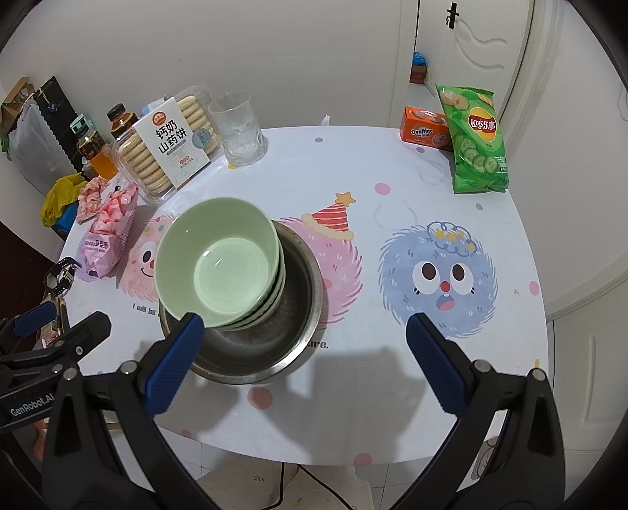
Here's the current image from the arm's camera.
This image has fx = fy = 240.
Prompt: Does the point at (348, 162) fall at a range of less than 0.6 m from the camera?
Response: yes

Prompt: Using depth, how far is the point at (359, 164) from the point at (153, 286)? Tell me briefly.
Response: Best guess: 0.380 m.

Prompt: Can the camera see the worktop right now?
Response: yes

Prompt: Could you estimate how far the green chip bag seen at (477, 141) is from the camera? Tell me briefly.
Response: About 0.281 m.

